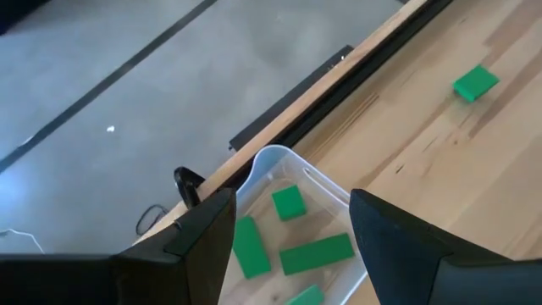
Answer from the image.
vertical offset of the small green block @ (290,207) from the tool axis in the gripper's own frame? 0.097m down
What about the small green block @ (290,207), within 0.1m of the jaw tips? no
